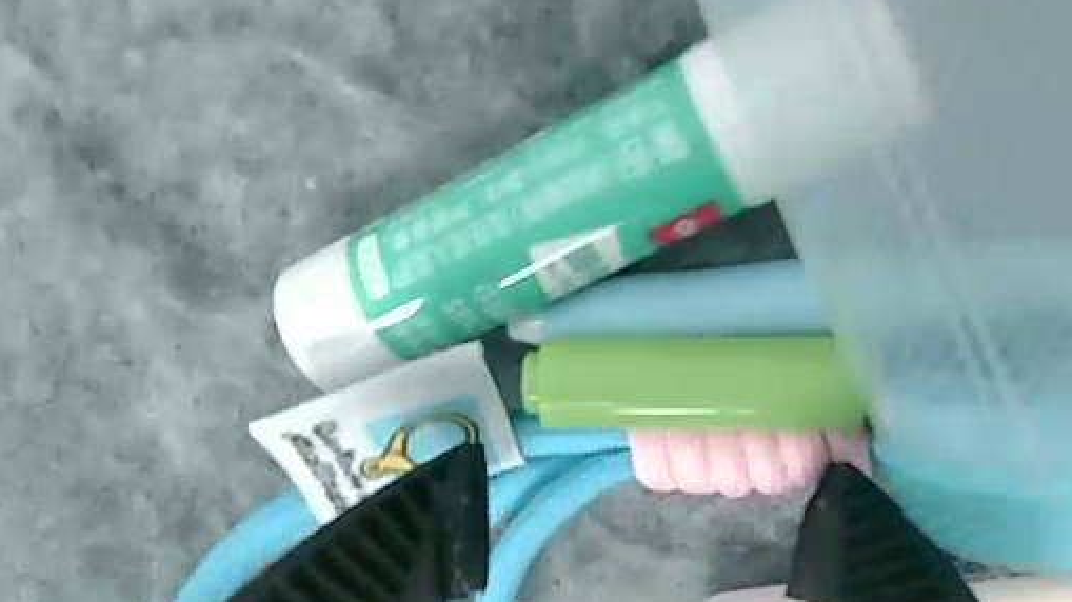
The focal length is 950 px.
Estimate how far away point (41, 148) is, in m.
0.150
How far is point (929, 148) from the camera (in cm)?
11.7
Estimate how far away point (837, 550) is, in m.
0.109
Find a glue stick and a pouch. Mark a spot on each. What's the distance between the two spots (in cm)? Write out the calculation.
Glue stick: at (578, 224), depth: about 11.8 cm
Pouch: at (978, 137), depth: about 11.6 cm
Difference in the image plane: about 5.0 cm
Depth difference = 11.8 - 11.6 = 0.2 cm
Total distance = sqrt(difference in the image plane^2 + depth difference^2) = sqrt(5.0^2 + 0.2^2) = 5.0 cm
